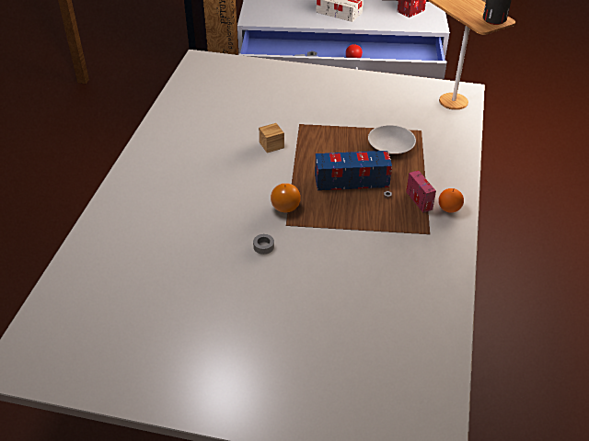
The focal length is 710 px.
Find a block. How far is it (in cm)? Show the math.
Pixel: (271, 138)
Edges: (268, 125), (275, 150)
Span in the image = √((275 - 268)² + (150 - 125)²) = 26 px
Actual span ≈ 7.3 cm
Distance = focal length × actual span / span in the image = 710 × 7.3 / 26 = 199.3 cm
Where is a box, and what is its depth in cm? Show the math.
Pixel: (421, 191)
Edges: (409, 176), (433, 206)
Span in the image = √((433 - 409)² + (206 - 176)²) = 38 px
Actual span ≈ 10.1 cm
Distance = focal length × actual span / span in the image = 710 × 10.1 / 38 = 188.7 cm
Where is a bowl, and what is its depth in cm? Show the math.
Pixel: (392, 139)
Edges: (368, 139), (415, 139)
Span in the image = 415 - 368 = 47 px
Actual span ≈ 13.6 cm
Distance = focal length × actual span / span in the image = 710 × 13.6 / 47 = 205.4 cm
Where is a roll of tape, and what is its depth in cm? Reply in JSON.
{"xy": [265, 248], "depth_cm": 172.7}
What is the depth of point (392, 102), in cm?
222.6
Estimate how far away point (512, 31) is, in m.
3.81
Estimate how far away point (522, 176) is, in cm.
291.4
